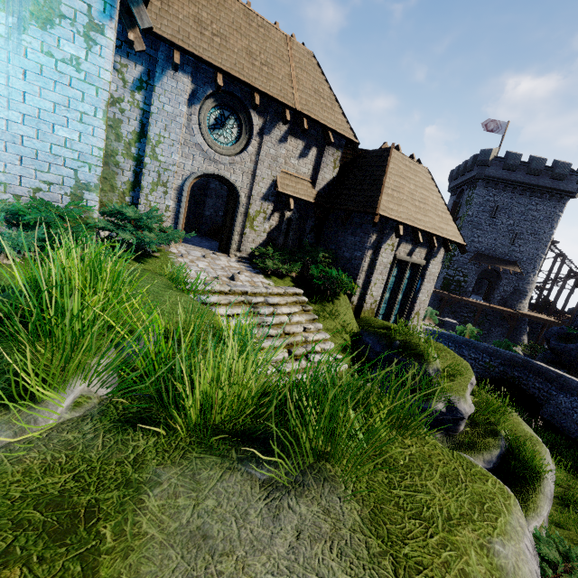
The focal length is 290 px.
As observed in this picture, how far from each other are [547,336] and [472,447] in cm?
1866

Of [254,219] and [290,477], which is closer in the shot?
[290,477]

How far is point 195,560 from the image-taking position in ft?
4.29

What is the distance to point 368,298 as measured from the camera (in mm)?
12375

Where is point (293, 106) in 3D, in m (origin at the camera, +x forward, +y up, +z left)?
(10.79, 6.83, -0.19)

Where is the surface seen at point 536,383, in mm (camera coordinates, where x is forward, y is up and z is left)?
(16156, -5276, -13859)

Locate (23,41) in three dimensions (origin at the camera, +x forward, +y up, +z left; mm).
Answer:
(5223, 4464, 4806)

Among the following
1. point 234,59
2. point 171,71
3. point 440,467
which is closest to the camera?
point 440,467

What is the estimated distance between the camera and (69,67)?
5.63 meters

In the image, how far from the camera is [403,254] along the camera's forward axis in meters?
13.1

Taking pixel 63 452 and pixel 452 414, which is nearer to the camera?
pixel 63 452

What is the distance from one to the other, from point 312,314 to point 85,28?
8610 mm

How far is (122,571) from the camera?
1.20 metres

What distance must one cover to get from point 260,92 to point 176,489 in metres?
11.6

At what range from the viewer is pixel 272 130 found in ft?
36.1

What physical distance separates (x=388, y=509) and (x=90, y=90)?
8.22m

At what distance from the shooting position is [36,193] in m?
5.93

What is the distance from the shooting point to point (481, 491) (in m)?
2.00

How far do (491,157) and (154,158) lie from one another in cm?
3804

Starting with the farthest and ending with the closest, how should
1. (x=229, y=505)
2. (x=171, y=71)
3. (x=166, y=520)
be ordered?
(x=171, y=71), (x=229, y=505), (x=166, y=520)

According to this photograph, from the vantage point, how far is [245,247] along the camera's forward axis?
1188 cm

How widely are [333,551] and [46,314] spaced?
2.55m

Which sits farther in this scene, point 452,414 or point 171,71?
point 171,71
